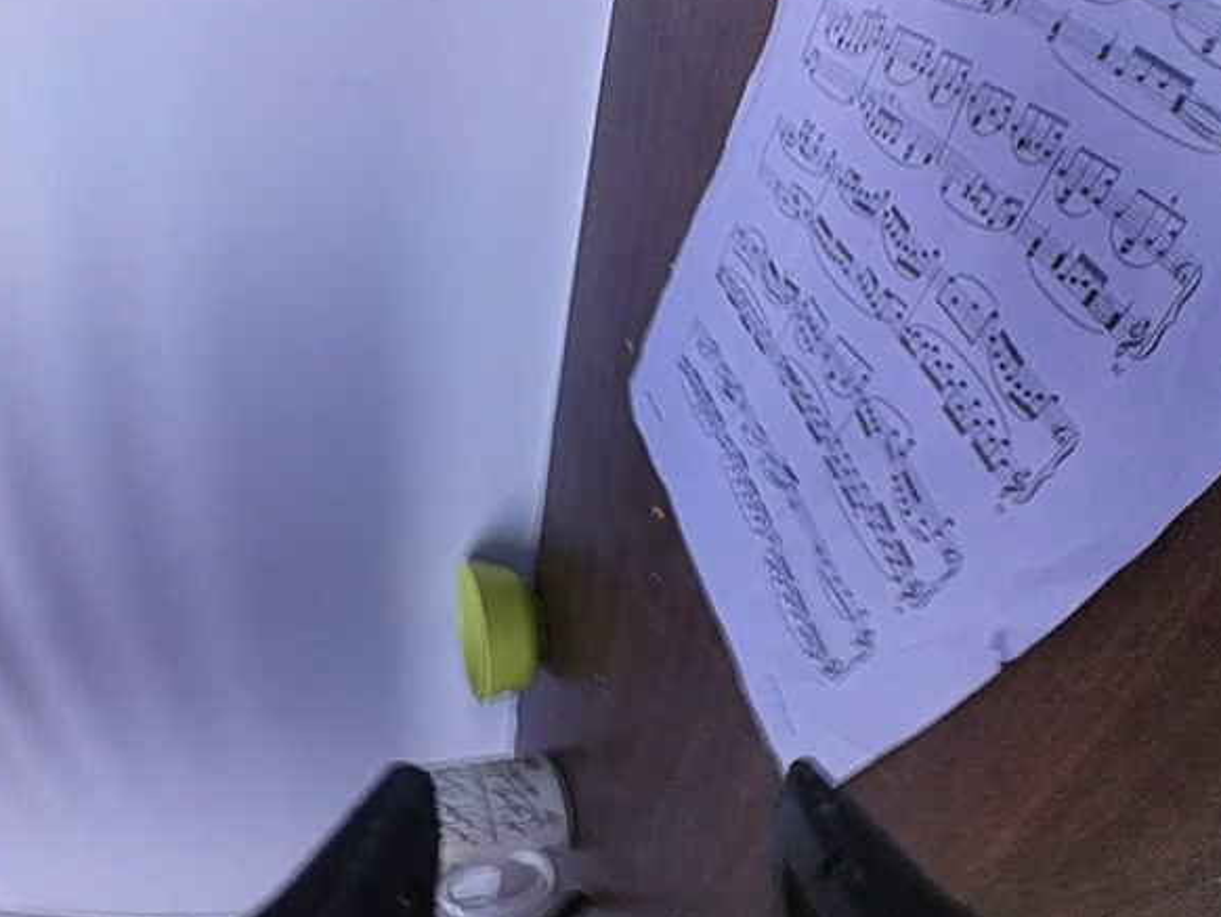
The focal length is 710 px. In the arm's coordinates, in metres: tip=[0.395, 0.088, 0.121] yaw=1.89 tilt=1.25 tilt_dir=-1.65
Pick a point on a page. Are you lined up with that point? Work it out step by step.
Page: at (959, 317)
Spot straight below the gripper: (1077, 642)
Error right in the image ≈ -0.039 m
Error up in the image ≈ 0.075 m
Image right, in the arm's axes = (cos(yaw), sin(yaw)) = (cos(1.89), sin(1.89)) = (-0.314, 0.949)
Image up, in the arm's axes = (-sin(yaw), cos(yaw)) = (-0.949, -0.314)
Move = error right · image right + error up · image up = -0.039 · (-0.314, 0.949) + 0.075 · (-0.949, -0.314) = (-0.059, -0.061) m
Target = tip + move = (0.395, 0.088) + (-0.059, -0.061) = (0.336, 0.027) m
Distance to move = √((-0.059)² + (-0.061)²) = 0.085 m
Lined up (within 0.02 m)? 0.085 ≥ 0.02, so no
